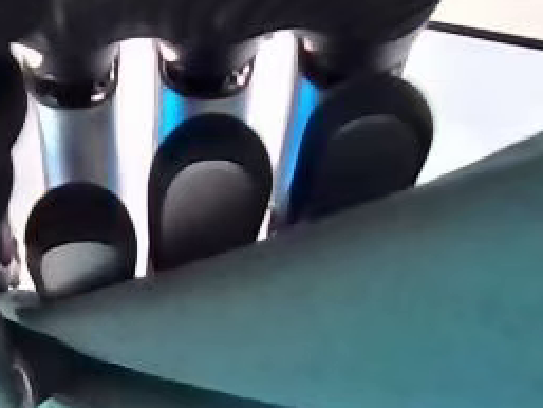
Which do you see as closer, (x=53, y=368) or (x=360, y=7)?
(x=360, y=7)

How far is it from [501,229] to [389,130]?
21mm

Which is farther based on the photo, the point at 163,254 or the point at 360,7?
the point at 163,254

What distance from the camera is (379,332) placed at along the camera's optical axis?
0.092m

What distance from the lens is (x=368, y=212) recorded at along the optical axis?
3.91 inches

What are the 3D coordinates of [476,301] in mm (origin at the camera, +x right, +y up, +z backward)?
(26, -13, -90)

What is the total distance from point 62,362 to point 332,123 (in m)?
0.059

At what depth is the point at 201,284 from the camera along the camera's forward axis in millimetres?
98

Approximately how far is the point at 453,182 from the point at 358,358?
0.094 ft

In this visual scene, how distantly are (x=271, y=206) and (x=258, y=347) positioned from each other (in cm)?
3.0

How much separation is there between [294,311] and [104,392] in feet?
0.129

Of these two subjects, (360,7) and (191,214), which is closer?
(360,7)

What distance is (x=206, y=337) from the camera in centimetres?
9.5

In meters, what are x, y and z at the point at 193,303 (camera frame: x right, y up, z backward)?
(-0.012, -0.015, -0.096)

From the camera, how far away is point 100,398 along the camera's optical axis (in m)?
0.107

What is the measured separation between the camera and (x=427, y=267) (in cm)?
9.2

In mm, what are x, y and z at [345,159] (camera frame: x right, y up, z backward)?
(11, 6, -103)

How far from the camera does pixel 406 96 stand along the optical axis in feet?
0.332

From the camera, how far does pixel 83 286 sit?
4.16 inches

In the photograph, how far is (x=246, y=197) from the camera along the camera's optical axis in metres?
0.107

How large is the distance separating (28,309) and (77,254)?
0.046ft
